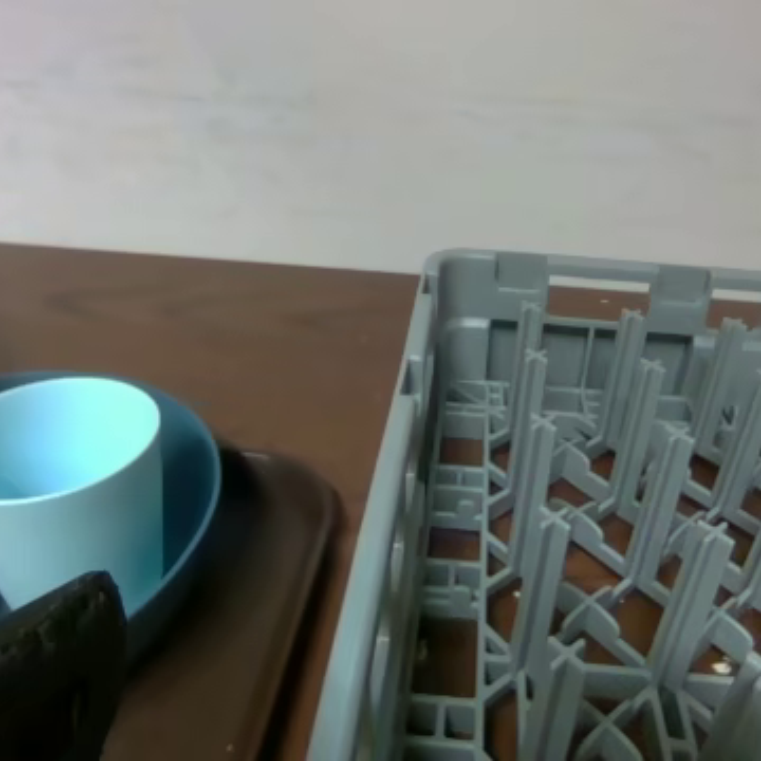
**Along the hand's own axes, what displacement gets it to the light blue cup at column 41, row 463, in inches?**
Left by 6.3 inches, down by 2.9 inches and forward by 6.3 inches

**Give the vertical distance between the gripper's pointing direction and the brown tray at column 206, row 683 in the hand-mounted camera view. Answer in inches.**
Down by 5.6 inches

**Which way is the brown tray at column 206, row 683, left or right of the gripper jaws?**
Left

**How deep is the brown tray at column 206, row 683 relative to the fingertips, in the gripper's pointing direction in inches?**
4.5 inches

